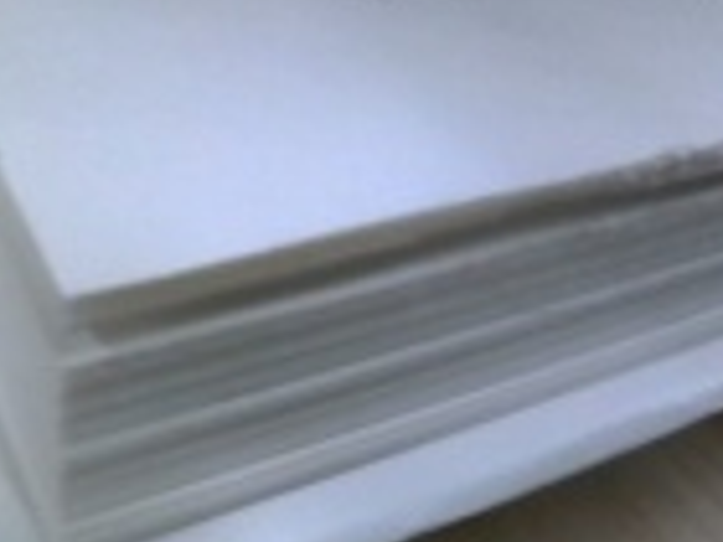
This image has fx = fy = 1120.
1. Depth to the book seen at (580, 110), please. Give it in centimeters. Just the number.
9.0
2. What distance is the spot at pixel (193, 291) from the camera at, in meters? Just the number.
0.065
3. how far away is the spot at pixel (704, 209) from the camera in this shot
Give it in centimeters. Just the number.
9.2
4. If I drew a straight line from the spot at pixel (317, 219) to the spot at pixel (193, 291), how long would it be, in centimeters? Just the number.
1.3
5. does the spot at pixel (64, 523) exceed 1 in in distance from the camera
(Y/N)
Y
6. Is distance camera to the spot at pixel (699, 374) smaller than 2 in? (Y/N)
N
